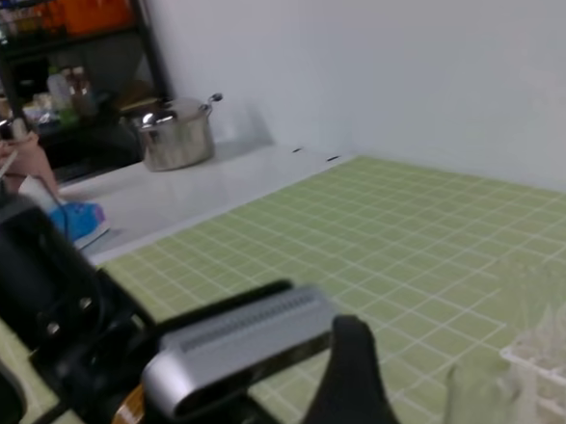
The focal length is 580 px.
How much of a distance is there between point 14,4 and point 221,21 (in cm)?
84.3

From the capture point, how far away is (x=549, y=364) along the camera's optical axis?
0.45m

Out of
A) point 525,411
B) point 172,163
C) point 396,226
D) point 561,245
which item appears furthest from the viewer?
point 172,163

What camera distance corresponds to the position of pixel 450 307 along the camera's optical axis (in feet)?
2.17

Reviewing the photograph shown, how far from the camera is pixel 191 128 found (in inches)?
56.33

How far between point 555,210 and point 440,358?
1.284ft

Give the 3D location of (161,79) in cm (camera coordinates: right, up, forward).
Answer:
(-40.5, 44.1, 197.0)

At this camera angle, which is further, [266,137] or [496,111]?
[266,137]

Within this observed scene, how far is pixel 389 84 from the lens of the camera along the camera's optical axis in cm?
113.5

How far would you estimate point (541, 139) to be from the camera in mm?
914

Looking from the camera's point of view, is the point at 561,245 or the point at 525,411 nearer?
the point at 525,411

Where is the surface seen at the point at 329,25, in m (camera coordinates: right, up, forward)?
(0.094, 0.379, 1.217)

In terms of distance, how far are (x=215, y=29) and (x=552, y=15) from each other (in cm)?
95.7

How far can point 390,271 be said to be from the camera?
764 millimetres

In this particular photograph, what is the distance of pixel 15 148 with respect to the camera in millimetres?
1307

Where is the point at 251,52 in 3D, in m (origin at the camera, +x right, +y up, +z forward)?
(-0.080, 0.398, 1.486)

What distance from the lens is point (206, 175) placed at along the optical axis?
1.33 m

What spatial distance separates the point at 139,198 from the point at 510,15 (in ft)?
2.57

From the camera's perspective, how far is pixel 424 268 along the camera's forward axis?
758mm

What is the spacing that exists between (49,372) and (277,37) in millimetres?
1186

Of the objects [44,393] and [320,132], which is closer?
[44,393]

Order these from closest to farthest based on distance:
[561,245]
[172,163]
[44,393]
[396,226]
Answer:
[44,393], [561,245], [396,226], [172,163]

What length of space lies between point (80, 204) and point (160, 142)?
0.38 metres
